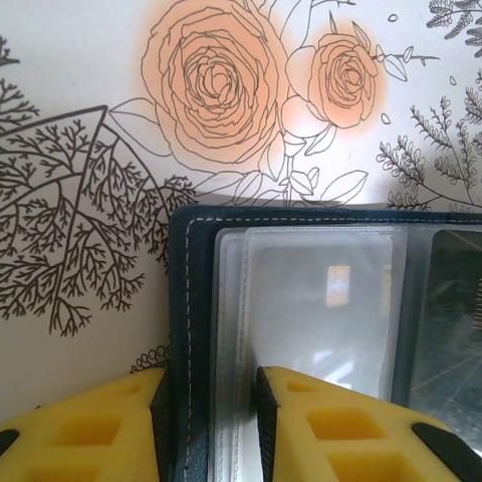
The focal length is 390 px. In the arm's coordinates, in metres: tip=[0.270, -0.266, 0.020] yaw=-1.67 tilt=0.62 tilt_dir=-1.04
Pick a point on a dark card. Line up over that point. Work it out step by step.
Dark card: at (467, 384)
Going straight down, the gripper lands at: (213, 384)
Gap right in the image ≈ 0.071 m
Gap up in the image ≈ -0.010 m
Image right, in the arm's axes = (cos(yaw), sin(yaw)) = (cos(-1.67), sin(-1.67)) = (-0.099, -0.995)
Image up, in the arm's axes = (-sin(yaw), cos(yaw)) = (0.995, -0.099)
Move = gap right × image right + gap up × image up = 0.071 × (-0.099, -0.995) + (-0.010) × (0.995, -0.099) = (-0.017, -0.070) m
New position = tip + move = (0.270, -0.266) + (-0.017, -0.070) = (0.253, -0.336) m
Length of the move = √((-0.017)² + (-0.070)²) = 0.072 m
Lined up before the move (within 0.02 m)? 0.072 ≥ 0.02, so no
